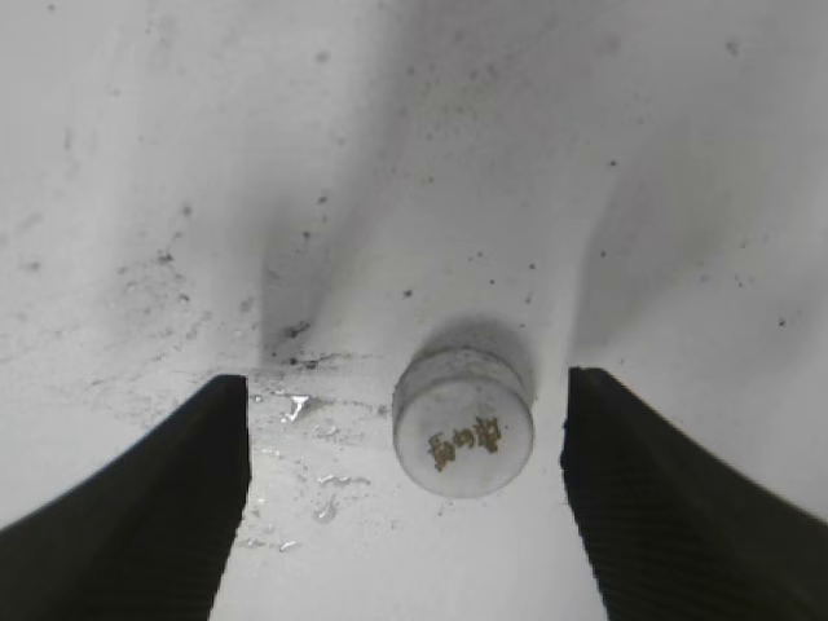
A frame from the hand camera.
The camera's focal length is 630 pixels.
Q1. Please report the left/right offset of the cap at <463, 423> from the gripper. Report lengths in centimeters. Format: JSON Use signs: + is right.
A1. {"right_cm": 1.0}

